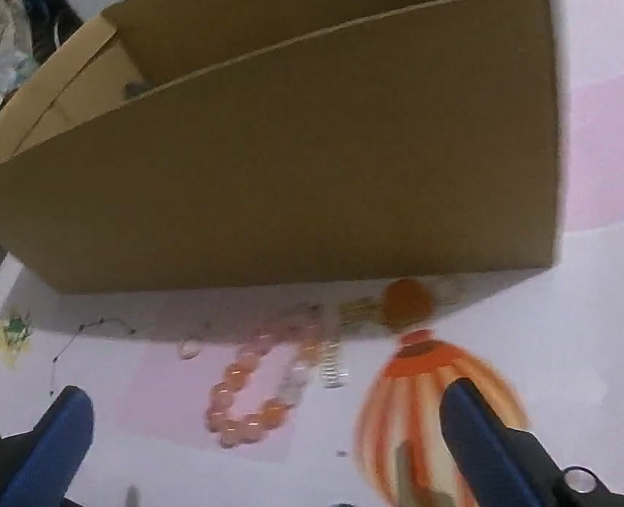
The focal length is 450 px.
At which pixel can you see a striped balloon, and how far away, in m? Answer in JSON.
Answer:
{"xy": [423, 436], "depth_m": 0.142}

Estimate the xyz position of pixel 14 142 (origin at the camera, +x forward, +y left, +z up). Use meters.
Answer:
(0.246, 0.194, 0.076)

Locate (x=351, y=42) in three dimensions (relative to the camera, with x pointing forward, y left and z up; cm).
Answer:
(9.9, -1.0, 5.0)

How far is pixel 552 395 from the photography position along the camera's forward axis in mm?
131

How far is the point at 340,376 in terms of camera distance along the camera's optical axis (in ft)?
0.55

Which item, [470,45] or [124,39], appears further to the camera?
[124,39]

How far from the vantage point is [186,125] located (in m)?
0.13

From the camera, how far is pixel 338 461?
0.15m

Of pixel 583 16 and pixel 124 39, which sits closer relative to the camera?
pixel 583 16

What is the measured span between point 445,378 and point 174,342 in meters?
0.13

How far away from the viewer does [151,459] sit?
0.17 m

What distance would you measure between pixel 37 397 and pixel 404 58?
0.26m

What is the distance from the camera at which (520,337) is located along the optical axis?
149 mm

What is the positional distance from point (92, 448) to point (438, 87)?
0.698ft

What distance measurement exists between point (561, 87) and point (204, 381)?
0.17 meters

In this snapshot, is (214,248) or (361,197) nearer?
(361,197)

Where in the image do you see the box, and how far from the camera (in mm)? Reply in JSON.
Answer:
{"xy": [306, 178], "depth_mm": 142}

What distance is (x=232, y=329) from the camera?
0.20m

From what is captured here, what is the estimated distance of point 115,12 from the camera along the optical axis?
1.031 feet

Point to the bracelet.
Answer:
(265, 395)
